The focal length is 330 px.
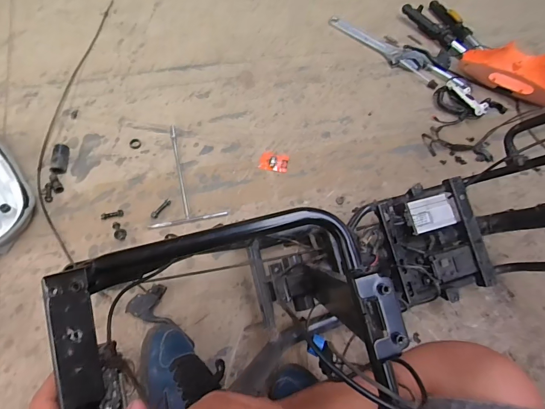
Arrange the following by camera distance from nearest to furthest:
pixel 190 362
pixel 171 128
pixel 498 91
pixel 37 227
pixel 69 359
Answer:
pixel 69 359 → pixel 190 362 → pixel 37 227 → pixel 171 128 → pixel 498 91

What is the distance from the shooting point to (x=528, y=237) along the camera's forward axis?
2.816ft

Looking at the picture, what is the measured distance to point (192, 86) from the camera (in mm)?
988

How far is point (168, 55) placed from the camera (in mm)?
1040

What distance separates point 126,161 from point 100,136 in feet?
0.387

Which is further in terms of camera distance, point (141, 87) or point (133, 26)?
point (133, 26)

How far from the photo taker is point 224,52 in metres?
1.068

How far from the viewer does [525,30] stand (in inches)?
45.67

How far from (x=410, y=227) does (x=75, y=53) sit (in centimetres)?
110.6

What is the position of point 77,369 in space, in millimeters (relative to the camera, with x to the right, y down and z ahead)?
(-150, 126, 261)

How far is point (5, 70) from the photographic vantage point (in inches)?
38.86

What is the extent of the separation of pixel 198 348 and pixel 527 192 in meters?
0.896

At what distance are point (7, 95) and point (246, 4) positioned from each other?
82.5 centimetres

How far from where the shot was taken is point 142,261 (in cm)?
29.7

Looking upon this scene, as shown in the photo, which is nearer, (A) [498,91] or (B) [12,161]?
(B) [12,161]

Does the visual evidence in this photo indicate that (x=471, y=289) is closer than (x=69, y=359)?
No

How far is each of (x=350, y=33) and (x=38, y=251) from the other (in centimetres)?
111.6

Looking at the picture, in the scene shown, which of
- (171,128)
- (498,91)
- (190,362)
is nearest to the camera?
(190,362)

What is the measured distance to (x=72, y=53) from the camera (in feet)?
3.384

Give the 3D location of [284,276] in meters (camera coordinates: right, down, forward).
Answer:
(0.021, 0.127, 0.610)

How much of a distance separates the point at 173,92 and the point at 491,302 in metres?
0.975

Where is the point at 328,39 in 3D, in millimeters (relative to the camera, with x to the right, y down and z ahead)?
(188, -560, 1106)

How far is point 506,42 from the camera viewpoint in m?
1.067
